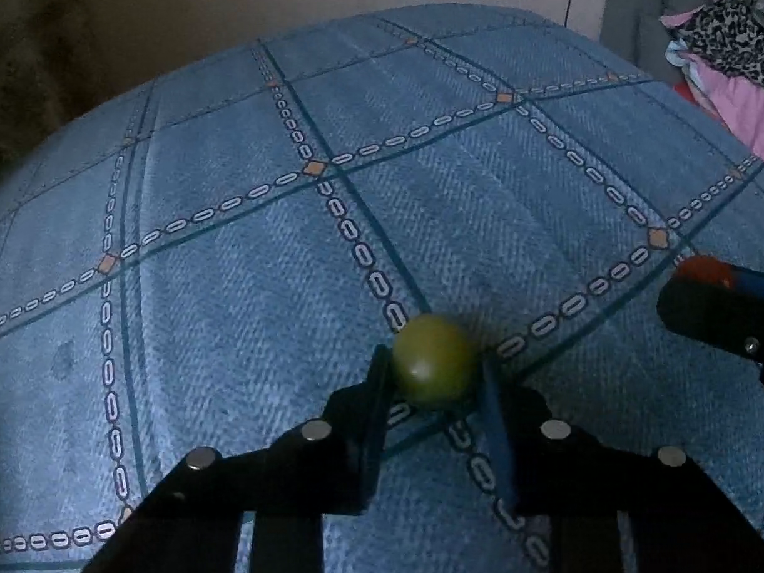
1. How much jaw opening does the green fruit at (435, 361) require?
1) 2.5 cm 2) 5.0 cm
1
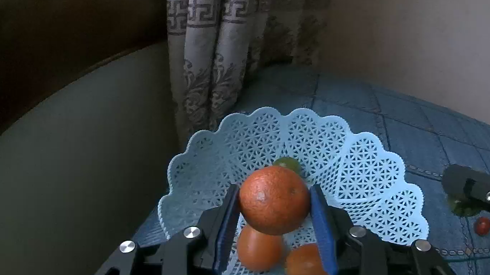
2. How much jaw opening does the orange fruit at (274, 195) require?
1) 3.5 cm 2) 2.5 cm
1
